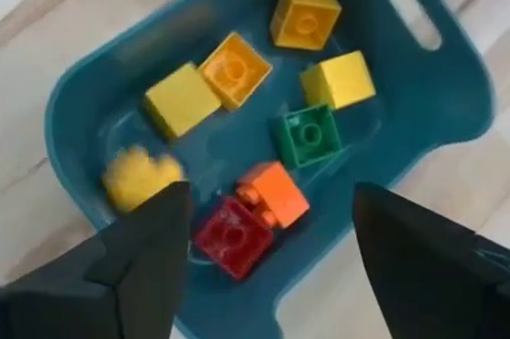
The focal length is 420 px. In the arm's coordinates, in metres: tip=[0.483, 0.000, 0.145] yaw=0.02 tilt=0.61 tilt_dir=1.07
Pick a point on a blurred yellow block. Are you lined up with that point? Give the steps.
Blurred yellow block: pixel (134, 175)
Going straight down, the gripper lands at: (169, 198)
Error right in the picture: about -0.025 m
Error up in the picture: about 0.010 m
Picture right, in the arm's axes = (cos(yaw), sin(yaw)) = (cos(0.02), sin(0.02)) = (1.000, 0.020)
Picture up, in the arm's axes = (-sin(yaw), cos(yaw)) = (-0.020, 1.000)
Move = error right * picture right + error up * picture up = -0.025 * (1.000, 0.020) + 0.010 * (-0.020, 1.000) = (-0.025, 0.009) m
Goal = tip + move = (0.483, 0.000) + (-0.025, 0.009) = (0.458, 0.009) m
Length of the move = sqrt((-0.025)^2 + 0.009^2) = 0.027 m
Lined up (within 0.02 m)? 0.027 >= 0.02, so no
